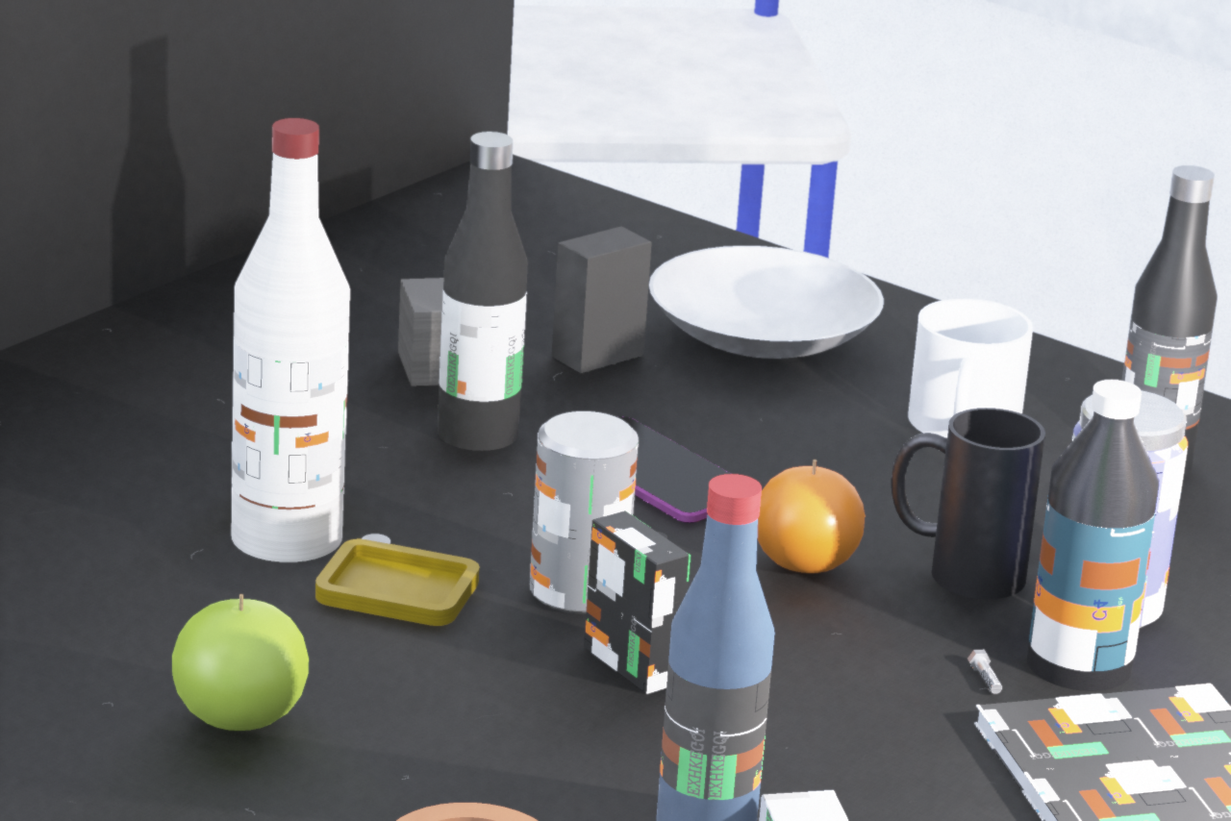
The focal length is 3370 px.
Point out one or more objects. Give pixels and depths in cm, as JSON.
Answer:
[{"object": "mug", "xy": [967, 360], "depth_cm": 247.8}]

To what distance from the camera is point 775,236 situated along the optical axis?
447.4cm

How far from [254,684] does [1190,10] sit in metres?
3.430

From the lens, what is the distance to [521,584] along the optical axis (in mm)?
2279

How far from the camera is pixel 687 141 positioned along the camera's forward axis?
350.0 cm

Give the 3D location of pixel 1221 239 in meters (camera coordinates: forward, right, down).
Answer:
(4.561, 0.820, -0.231)

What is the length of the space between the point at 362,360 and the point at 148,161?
235 millimetres

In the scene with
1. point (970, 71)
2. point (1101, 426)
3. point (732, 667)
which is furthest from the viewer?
point (970, 71)

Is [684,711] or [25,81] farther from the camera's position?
[25,81]

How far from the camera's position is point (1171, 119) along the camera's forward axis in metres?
4.974

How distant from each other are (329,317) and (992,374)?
543 millimetres

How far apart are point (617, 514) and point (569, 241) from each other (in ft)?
1.463

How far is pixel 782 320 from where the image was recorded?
2.692 m

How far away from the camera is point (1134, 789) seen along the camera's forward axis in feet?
6.769

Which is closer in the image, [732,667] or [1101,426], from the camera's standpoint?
[732,667]

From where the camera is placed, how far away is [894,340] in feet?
8.794

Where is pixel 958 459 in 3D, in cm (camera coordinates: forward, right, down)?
(226.9, 23.1, 3.3)

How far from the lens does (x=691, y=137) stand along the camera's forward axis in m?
3.503
